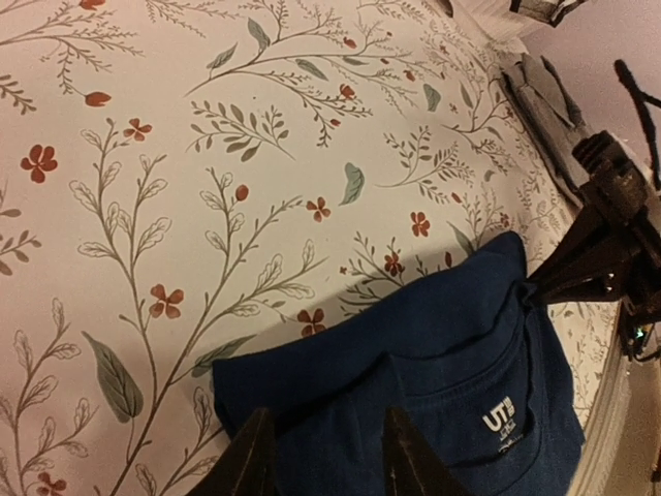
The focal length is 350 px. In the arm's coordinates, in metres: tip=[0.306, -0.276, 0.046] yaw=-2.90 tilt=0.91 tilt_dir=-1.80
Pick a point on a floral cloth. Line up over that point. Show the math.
Floral cloth: at (228, 173)
Going straight down, the gripper lands at: (284, 408)
Gap right in the picture ≈ -0.026 m
Gap up in the picture ≈ 0.097 m
Picture right, in the arm's axes = (cos(yaw), sin(yaw)) = (cos(-2.90), sin(-2.90)) = (-0.971, -0.239)
Picture up, in the arm's axes = (-sin(yaw), cos(yaw)) = (0.239, -0.971)
Move = gap right * picture right + gap up * picture up = -0.026 * (-0.971, -0.239) + 0.097 * (0.239, -0.971) = (0.048, -0.088) m
Goal = tip + move = (0.306, -0.276) + (0.048, -0.088) = (0.354, -0.364) m
Length of the move = sqrt(0.048^2 + (-0.088)^2) = 0.100 m
Lined up before the move (within 0.02 m)? 0.100 >= 0.02, so no
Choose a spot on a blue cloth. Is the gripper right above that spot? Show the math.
Blue cloth: at (455, 350)
Going straight down, the gripper lands at: (284, 408)
Gap right in the picture ≈ 0.091 m
Gap up in the picture ≈ 0.021 m
Picture right, in the arm's axes = (cos(yaw), sin(yaw)) = (cos(-2.90), sin(-2.90)) = (-0.971, -0.239)
Picture up, in the arm's axes = (-sin(yaw), cos(yaw)) = (0.239, -0.971)
Move = gap right * picture right + gap up * picture up = 0.091 * (-0.971, -0.239) + 0.021 * (0.239, -0.971) = (-0.083, -0.042) m
Goal = tip + move = (0.306, -0.276) + (-0.083, -0.042) = (0.223, -0.318) m
Length of the move = sqrt((-0.083)^2 + (-0.042)^2) = 0.093 m
Lined up (within 0.02 m)? 0.093 >= 0.02, so no
